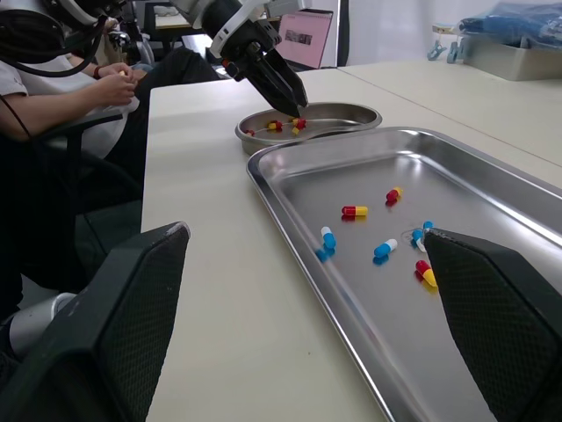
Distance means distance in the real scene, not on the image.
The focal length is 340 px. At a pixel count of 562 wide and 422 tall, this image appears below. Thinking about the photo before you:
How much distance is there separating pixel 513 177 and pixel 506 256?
0.25 metres

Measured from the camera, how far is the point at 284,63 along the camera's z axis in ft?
1.20

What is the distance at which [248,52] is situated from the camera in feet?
1.13

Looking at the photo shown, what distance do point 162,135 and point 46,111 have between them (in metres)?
0.56

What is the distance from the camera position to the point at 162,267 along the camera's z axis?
0.260ft

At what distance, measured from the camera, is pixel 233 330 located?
0.616 feet

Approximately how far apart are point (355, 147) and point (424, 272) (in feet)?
0.57

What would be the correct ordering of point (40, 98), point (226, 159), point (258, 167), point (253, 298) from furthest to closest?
point (40, 98), point (226, 159), point (258, 167), point (253, 298)

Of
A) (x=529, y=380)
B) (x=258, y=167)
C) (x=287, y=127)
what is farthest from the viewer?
(x=287, y=127)

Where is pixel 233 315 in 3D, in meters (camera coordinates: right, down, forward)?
(-0.027, 0.059, 0.197)

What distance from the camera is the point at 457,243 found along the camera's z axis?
0.09m

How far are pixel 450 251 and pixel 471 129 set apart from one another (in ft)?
1.27

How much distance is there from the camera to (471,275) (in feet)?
0.26

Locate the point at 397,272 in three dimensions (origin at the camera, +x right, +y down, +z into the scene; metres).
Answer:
(0.076, 0.039, 0.219)

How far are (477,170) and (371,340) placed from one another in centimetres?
21.6

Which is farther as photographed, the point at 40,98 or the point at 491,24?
the point at 40,98

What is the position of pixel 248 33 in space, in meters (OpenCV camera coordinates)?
(-0.031, -0.175, 0.335)

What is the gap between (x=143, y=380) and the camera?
6.9cm

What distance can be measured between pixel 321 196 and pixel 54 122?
812 mm

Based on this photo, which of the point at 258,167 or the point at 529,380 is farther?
the point at 258,167

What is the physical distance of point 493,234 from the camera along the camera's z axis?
24.5 centimetres

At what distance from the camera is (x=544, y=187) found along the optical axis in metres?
0.25

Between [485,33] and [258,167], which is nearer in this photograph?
[258,167]
